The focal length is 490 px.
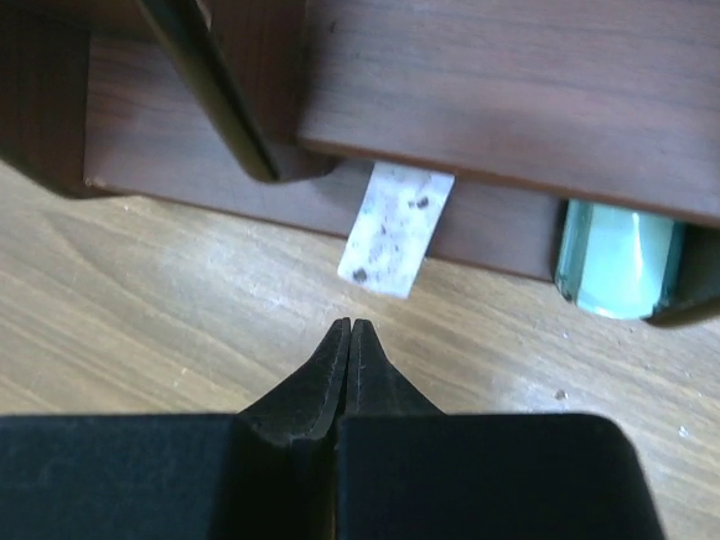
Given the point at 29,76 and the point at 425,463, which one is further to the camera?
the point at 29,76

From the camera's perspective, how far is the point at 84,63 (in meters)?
0.139

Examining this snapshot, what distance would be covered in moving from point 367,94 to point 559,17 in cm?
3.6

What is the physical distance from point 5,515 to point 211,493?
0.50 inches

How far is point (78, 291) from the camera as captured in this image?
209 millimetres

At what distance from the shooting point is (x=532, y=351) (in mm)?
181

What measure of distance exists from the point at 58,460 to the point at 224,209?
118 millimetres

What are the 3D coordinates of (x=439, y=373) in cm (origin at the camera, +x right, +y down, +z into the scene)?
(3.1, 4.0, 18.8)

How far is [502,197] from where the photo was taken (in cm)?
12.8

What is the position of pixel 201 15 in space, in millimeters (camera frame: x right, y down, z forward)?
(-20, -32, 61)

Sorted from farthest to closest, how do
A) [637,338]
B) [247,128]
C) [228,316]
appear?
[228,316] → [637,338] → [247,128]

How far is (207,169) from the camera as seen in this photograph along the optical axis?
0.472 feet

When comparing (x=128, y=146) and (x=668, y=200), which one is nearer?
(x=668, y=200)

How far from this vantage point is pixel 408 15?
8.7 cm

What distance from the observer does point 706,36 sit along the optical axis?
80 mm

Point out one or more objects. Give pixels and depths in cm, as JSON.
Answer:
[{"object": "green highlighter", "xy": [617, 260], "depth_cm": 11.6}, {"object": "speckled eraser", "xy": [394, 228], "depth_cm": 12.5}]

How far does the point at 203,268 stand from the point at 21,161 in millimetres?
80

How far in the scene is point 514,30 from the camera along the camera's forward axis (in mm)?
85
